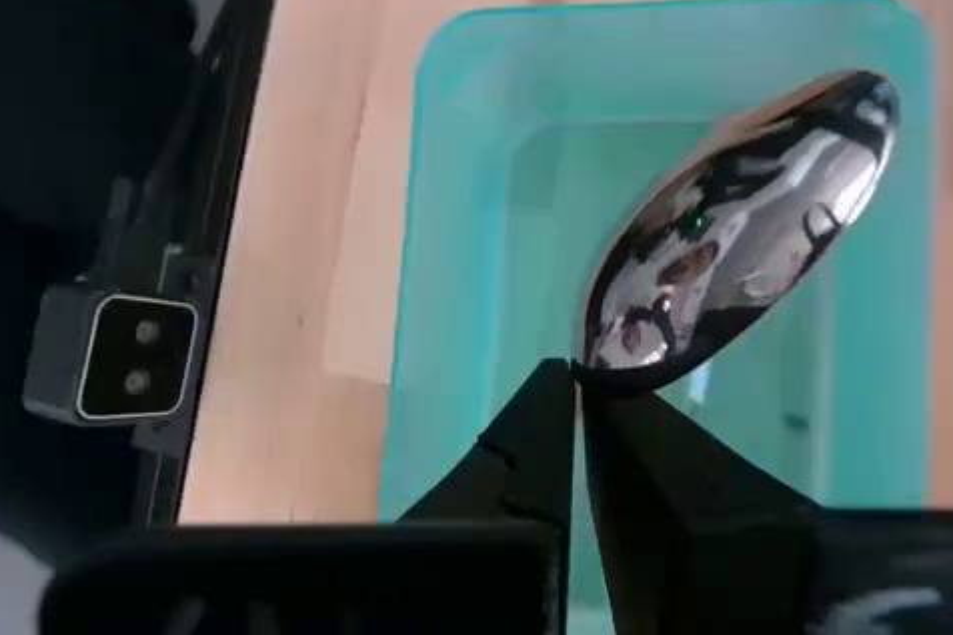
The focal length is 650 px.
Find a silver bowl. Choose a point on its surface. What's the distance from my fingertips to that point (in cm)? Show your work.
Where the fingertips would meet: at (580, 387), depth ~ 10.9 cm
Silver bowl: at (745, 275), depth ~ 8.8 cm
Forward = object depth - fingertip depth = 8.8 - 10.9 = -2.1 cm
Right of the fingertips ~ 2.0 cm
Down from the fingertips ~ -1.9 cm
Total distance = sqrt(forward**2 + right**2 + down**2) = sqrt((-2.1)**2 + 2.0**2 + (-1.9)**2) = 3.5 cm
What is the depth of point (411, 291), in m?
0.245
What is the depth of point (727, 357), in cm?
21.5
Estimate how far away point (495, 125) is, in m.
0.244
